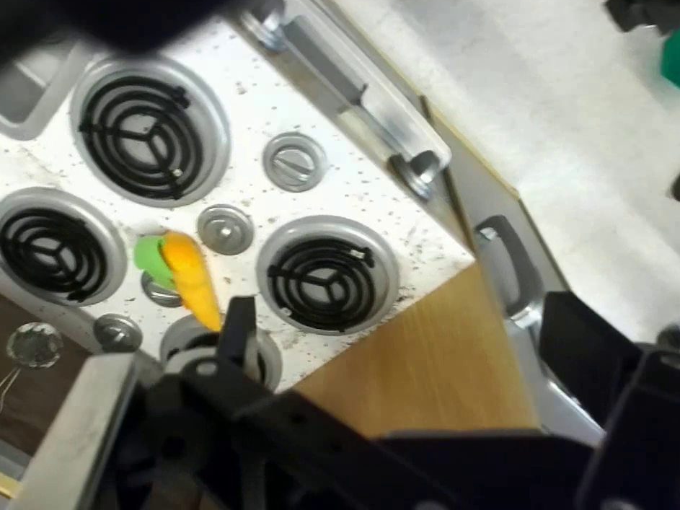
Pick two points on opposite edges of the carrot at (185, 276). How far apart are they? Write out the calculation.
Real span: about 4.7 cm
Opposite edges: (171, 293), (204, 255)
Span in pixels = sqrt((204 - 171)^2 + (293 - 255)^2) = 50 px
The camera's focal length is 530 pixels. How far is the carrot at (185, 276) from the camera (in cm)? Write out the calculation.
Distance = focal length * real span / span in pixels = 530 * 4.7 / 50 = 49.8 cm
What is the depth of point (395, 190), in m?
0.444
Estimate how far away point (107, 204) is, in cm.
48.3
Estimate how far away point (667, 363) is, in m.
0.110
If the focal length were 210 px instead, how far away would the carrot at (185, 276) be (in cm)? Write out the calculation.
Distance = focal length * real span / span in pixels = 210 * 4.7 / 50 = 19.7 cm
